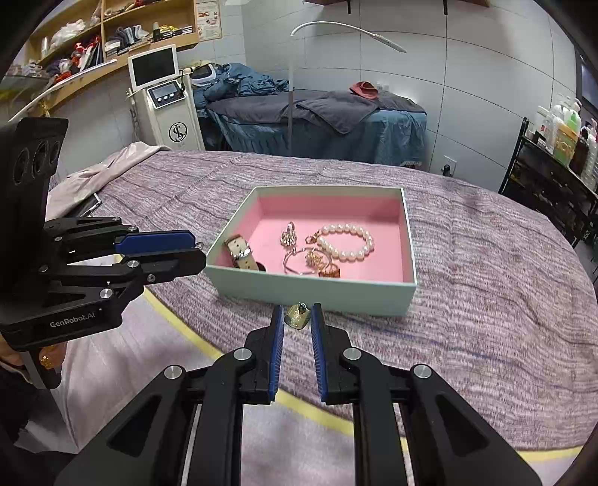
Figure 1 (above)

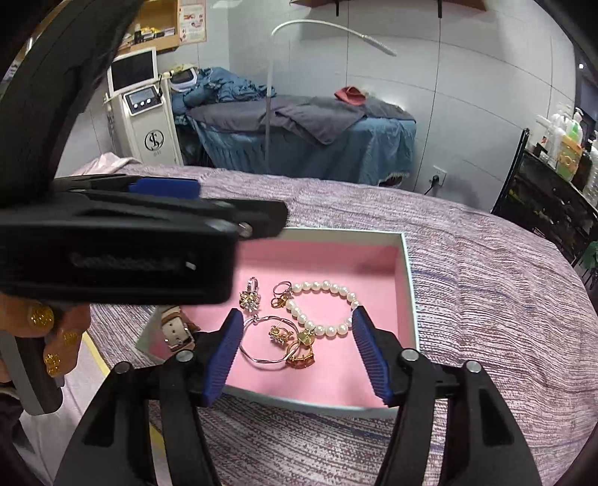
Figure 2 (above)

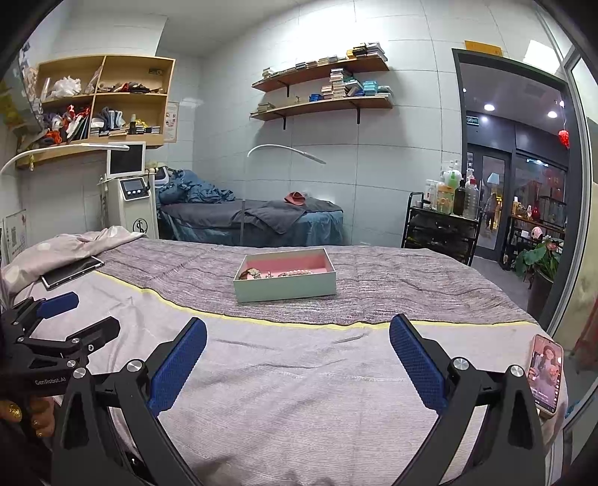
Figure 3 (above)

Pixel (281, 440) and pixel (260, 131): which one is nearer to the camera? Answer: Pixel (281, 440).
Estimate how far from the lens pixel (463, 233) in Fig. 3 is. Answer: 799 mm.
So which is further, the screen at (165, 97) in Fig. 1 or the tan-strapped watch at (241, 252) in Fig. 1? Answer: The screen.
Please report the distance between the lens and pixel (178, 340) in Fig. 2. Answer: 132 mm.
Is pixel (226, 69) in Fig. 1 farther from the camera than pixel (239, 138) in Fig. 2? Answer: Yes.
